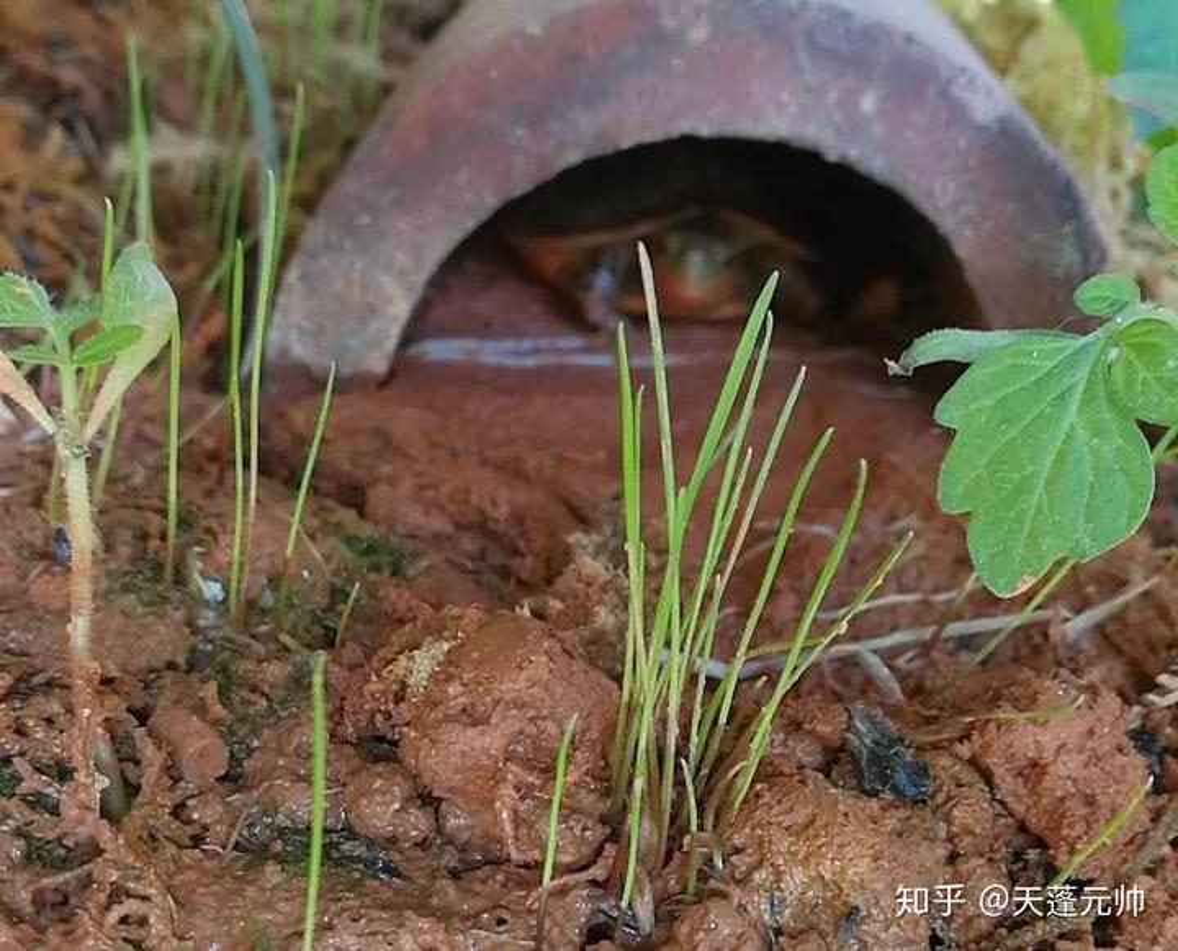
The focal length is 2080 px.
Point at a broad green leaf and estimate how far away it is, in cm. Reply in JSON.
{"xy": [1041, 457], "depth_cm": 19.2}
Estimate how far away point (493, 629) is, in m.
0.209
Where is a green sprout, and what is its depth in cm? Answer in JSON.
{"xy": [699, 604], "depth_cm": 19.0}
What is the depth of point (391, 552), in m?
0.242
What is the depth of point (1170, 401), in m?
0.192
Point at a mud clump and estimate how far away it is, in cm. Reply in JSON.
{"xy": [493, 734], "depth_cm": 20.1}
